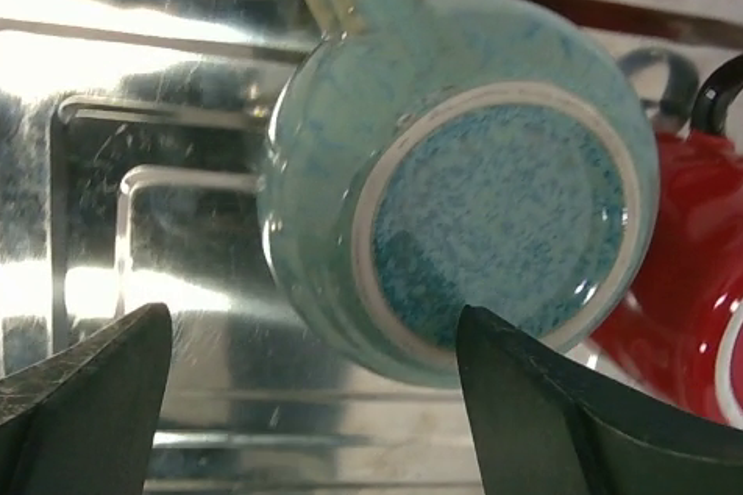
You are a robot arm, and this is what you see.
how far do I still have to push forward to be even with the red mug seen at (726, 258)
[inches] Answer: 0.8 inches
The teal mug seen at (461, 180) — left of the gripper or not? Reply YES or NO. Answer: NO
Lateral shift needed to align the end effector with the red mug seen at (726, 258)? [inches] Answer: Right: 4.4 inches
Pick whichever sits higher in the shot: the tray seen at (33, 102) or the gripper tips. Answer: The tray seen at (33, 102)
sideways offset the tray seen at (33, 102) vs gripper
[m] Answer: Left: 0.090 metres
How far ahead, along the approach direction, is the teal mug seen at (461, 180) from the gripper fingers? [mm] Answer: 17 millimetres
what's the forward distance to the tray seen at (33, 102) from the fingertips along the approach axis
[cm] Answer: 7.7 centimetres
